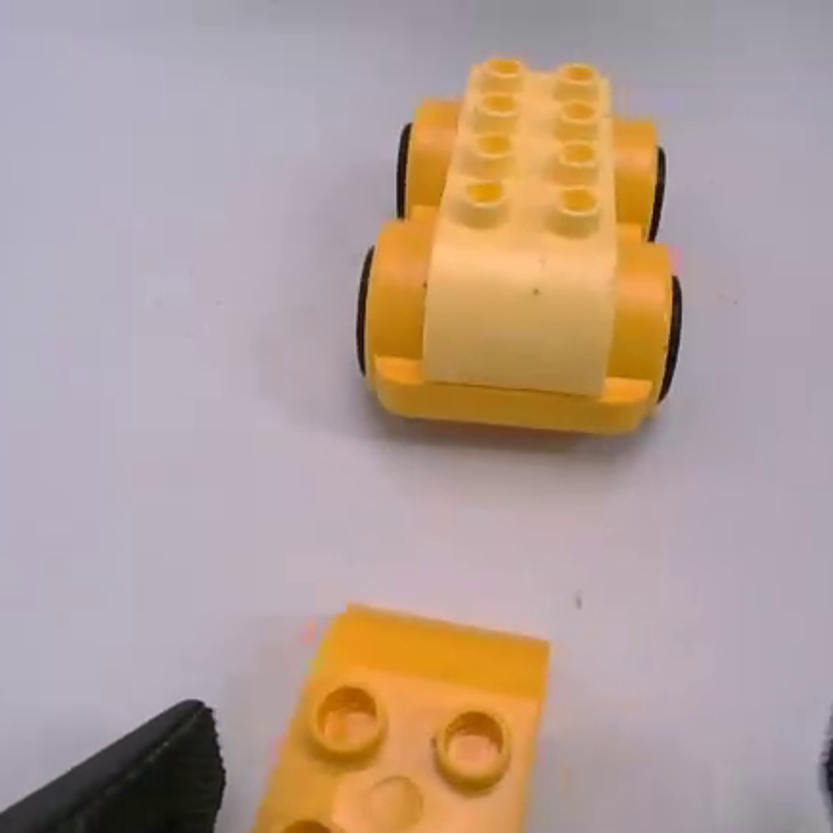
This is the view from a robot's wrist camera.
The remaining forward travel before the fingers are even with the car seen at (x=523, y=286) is 5.7 cm.
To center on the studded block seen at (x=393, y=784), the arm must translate left.
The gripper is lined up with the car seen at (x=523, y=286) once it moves 0.1 cm to the right and 4.4 cm up.
